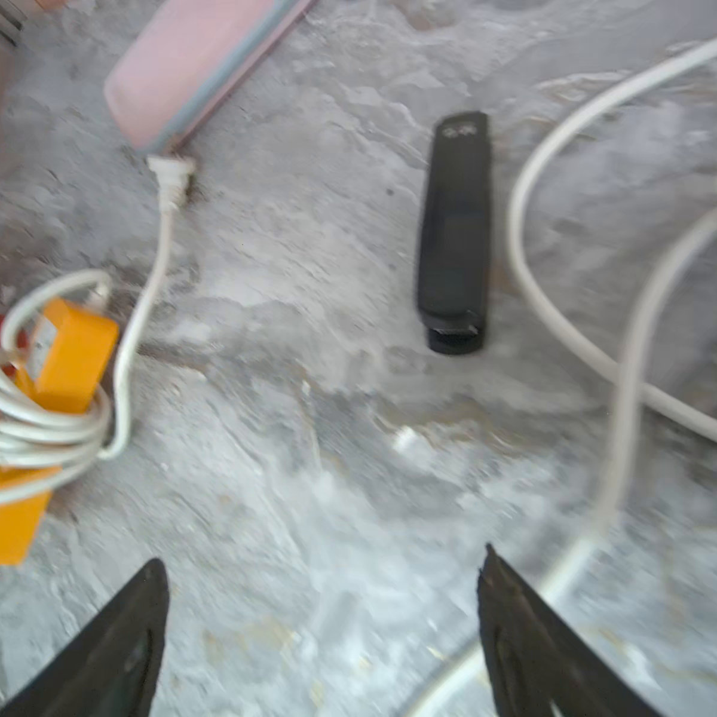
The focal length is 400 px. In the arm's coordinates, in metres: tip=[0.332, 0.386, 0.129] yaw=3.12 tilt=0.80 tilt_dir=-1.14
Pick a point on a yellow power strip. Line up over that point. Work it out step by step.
Yellow power strip: pixel (74, 348)
Where the gripper would land: (425, 520)
Error right in the picture ≈ -0.200 m
Error up in the picture ≈ 0.089 m
Picture right, in the arm's axes = (cos(yaw), sin(yaw)) = (cos(3.12), sin(3.12)) = (-1.000, 0.022)
Picture up, in the arm's axes = (-sin(yaw), cos(yaw)) = (-0.022, -1.000)
Move = error right × picture right + error up × picture up = -0.200 × (-1.000, 0.022) + 0.089 × (-0.022, -1.000) = (0.198, -0.093) m
Goal = tip + move = (0.332, 0.386) + (0.198, -0.093) = (0.530, 0.293) m
Distance to move = √(0.198² + (-0.093)²) = 0.219 m
Lined up to begin with (within 0.02 m)? 0.219 ≥ 0.02, so no
